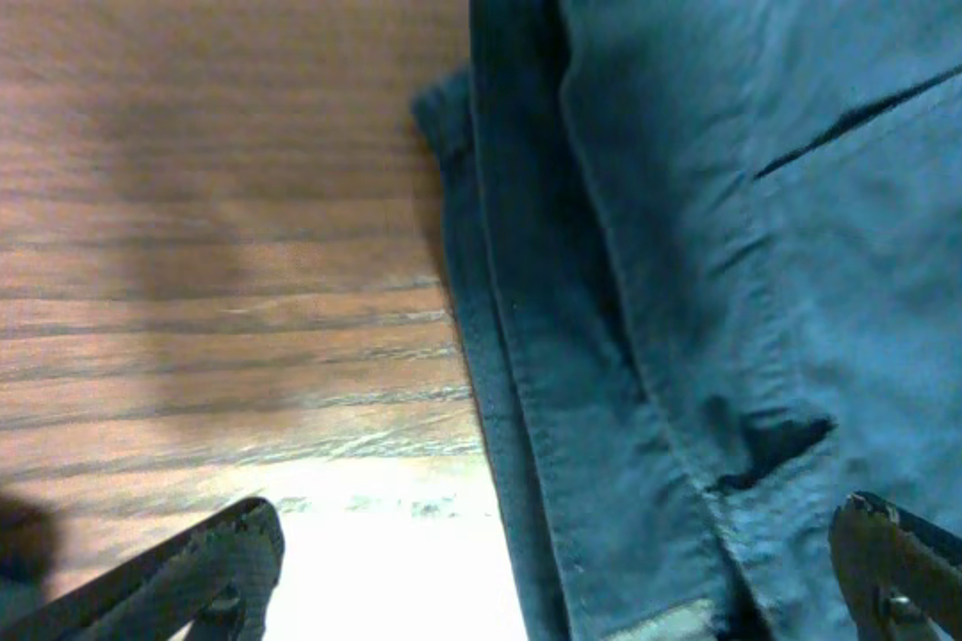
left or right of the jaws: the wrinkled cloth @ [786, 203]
From what I can see, right.
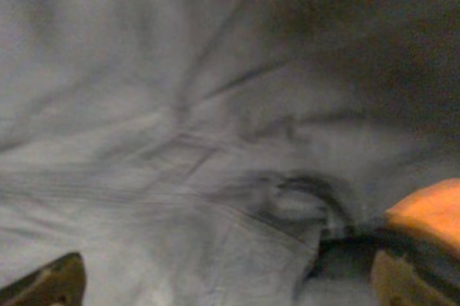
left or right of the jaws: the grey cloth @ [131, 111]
From what I can see, left.
